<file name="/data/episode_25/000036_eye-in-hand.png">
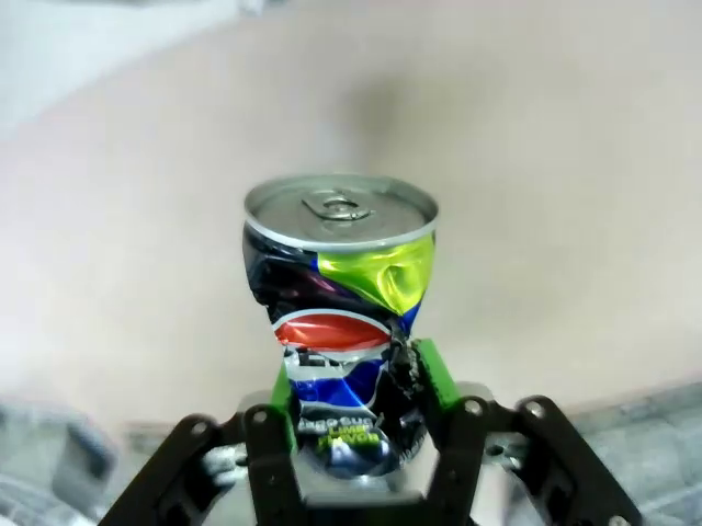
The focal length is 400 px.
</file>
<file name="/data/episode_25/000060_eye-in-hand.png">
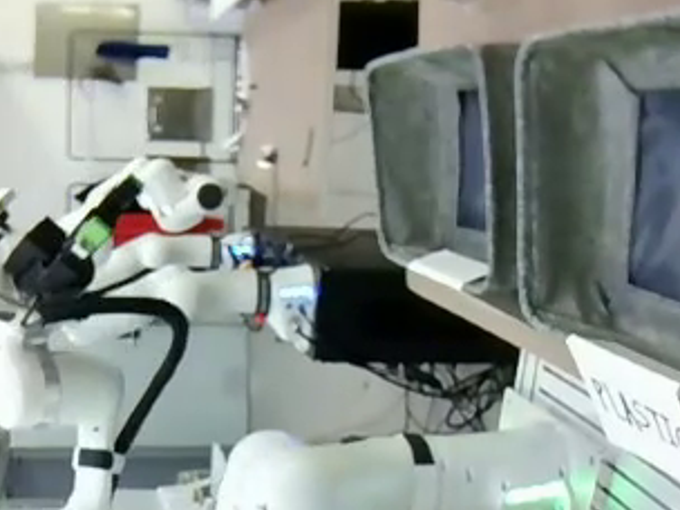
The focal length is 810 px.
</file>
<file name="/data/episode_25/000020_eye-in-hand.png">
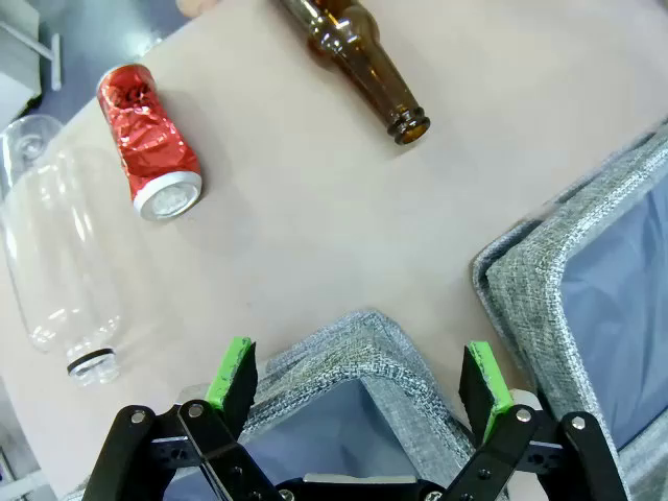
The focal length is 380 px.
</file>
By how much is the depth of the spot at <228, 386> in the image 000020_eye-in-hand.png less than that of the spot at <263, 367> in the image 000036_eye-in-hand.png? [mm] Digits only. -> 171
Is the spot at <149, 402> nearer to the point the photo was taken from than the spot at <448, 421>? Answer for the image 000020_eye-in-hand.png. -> no
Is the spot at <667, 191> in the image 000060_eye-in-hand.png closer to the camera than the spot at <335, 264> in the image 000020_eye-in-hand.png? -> no
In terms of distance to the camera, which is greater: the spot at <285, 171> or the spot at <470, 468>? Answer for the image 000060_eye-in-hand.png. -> spot at <285, 171>
